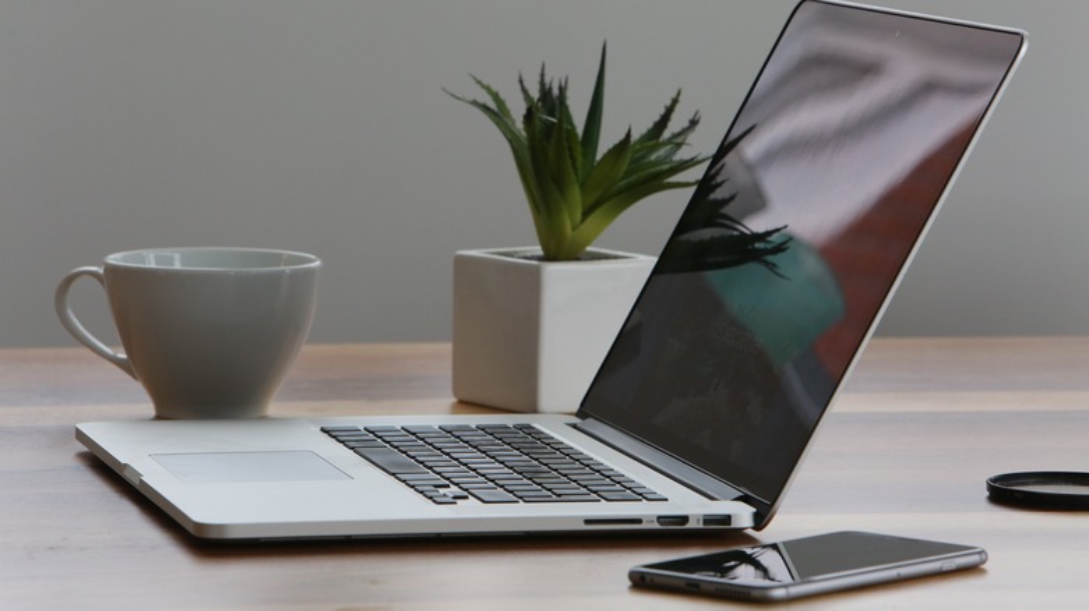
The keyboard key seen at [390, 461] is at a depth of 97 cm.
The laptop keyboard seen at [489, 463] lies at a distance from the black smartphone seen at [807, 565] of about 18 cm.
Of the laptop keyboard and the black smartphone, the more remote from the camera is the laptop keyboard.
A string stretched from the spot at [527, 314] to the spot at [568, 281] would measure 3 cm.
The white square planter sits 115 cm from the camera.
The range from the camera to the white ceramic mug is 109 cm.
